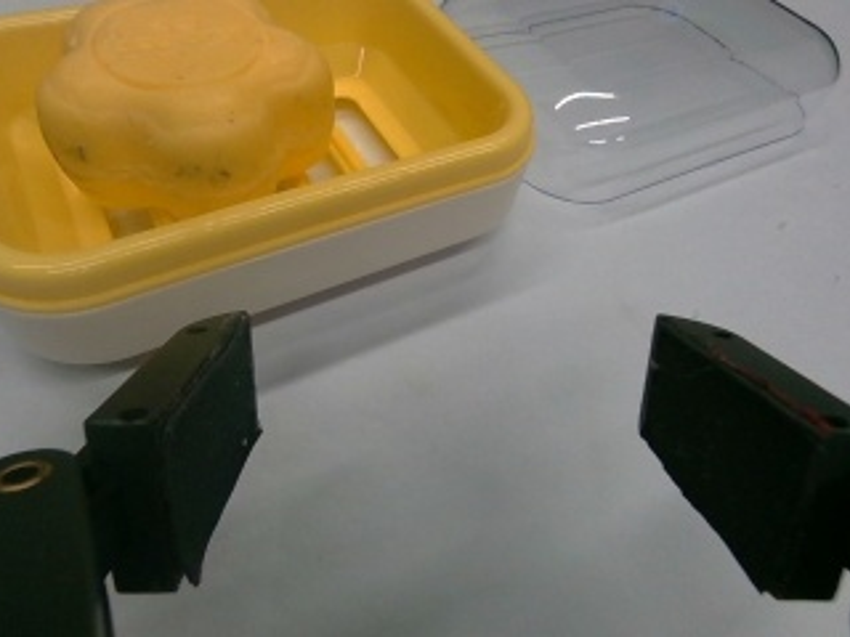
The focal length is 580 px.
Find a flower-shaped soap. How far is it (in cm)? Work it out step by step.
Position in the image: (187, 88)
Edge pixels: (38, 108), (333, 108)
Apparent size = 333 - 38 = 295 px
Physical size: about 6.2 cm
Distance from the camera = focal length * physical size / apparent size = 580 * 6.2 / 295 = 12.2 cm
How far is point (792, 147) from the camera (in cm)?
20.4
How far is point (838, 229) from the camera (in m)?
0.181
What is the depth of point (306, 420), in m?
0.127
